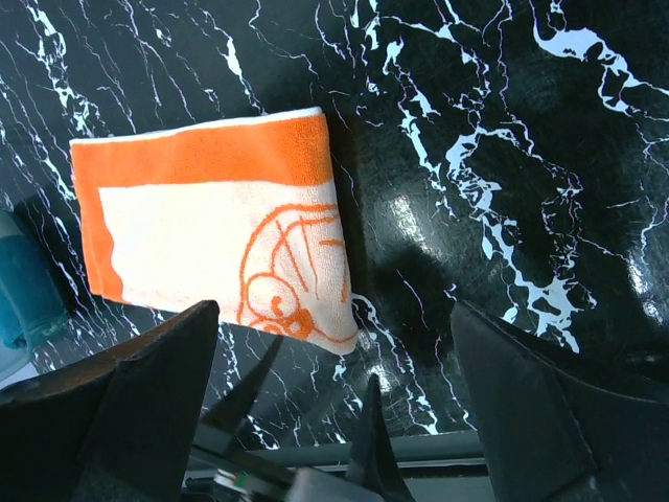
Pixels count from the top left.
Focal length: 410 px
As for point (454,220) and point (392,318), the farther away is point (392,318).
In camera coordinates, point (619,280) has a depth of 24.7 centimeters.
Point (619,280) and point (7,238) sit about 68.2 centimeters from each other.
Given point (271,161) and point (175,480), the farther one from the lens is point (271,161).
